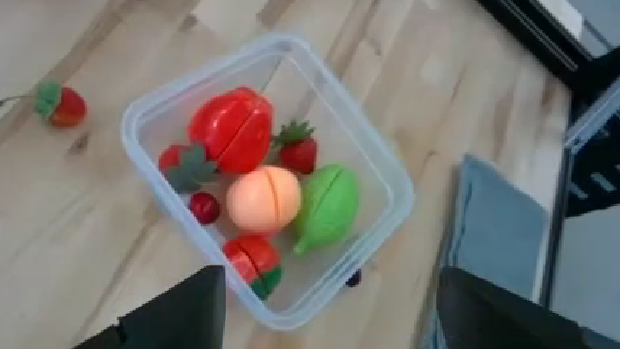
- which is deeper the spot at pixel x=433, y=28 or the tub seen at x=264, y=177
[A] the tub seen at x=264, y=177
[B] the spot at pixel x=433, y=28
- B
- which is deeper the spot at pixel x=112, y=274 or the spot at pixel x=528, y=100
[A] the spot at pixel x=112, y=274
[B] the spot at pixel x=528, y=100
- B
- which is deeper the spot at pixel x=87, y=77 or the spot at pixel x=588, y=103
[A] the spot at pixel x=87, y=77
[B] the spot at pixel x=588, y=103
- B
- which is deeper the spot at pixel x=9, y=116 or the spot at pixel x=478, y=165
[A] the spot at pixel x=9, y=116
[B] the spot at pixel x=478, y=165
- B
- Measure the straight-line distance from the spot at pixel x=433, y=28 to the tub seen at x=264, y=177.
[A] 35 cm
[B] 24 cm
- A
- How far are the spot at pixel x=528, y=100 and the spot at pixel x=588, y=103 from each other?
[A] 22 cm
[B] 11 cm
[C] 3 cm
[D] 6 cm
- B
